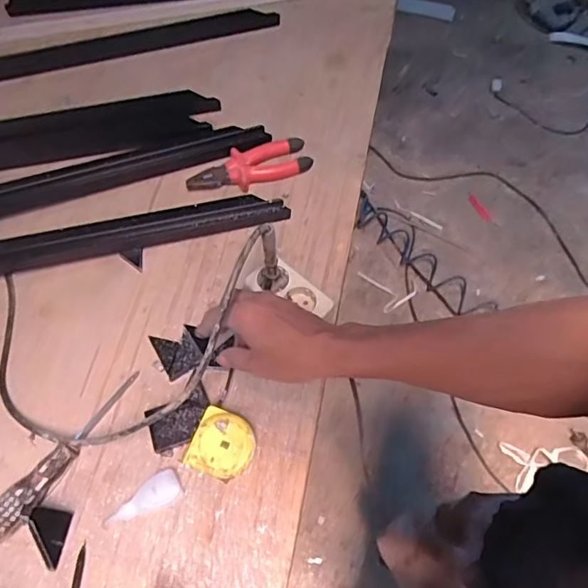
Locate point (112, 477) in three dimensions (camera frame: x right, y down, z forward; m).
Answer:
(-0.194, 0.195, 0.569)

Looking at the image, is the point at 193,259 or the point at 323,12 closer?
the point at 193,259

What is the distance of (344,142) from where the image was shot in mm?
785

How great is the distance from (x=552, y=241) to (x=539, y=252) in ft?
0.190

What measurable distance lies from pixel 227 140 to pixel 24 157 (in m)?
0.311

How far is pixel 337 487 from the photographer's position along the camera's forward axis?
52.06 inches

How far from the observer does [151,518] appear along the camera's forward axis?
551 mm

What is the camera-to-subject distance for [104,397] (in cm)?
62.2

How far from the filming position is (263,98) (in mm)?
836

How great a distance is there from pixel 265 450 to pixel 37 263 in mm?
381

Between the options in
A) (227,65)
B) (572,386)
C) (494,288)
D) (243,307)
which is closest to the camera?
(572,386)

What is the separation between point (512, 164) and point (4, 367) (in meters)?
1.709

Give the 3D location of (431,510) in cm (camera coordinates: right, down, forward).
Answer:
(33.6, 52.9, 130.2)

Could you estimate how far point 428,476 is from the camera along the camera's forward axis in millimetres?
1341

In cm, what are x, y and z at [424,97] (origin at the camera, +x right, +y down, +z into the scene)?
(46.8, -70.5, 191.1)

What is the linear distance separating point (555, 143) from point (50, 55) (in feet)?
5.217

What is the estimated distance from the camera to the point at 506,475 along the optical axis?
1.353m

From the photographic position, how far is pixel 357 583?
1215mm

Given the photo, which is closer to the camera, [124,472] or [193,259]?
[124,472]

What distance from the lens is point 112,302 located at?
0.676m

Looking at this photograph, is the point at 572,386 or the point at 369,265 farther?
the point at 369,265

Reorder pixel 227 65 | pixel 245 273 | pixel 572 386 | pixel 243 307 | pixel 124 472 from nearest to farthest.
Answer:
pixel 572 386
pixel 243 307
pixel 124 472
pixel 245 273
pixel 227 65

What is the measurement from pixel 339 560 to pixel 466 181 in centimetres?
119.3
